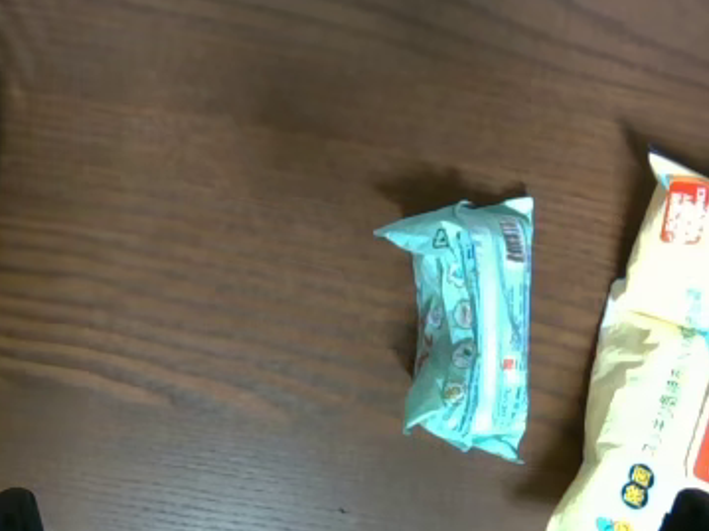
the surface at (559, 273) compared to the surface at (646, 399), nearer: The surface at (646, 399).
straight-line distance the surface at (202, 340) to the surface at (666, 62): 0.281 metres.
the surface at (532, 208) distance from viewpoint: 0.320 metres.
range to the surface at (601, 202): 0.334 metres.
spatial distance the surface at (646, 399) to the surface at (532, 208): 0.104 metres.
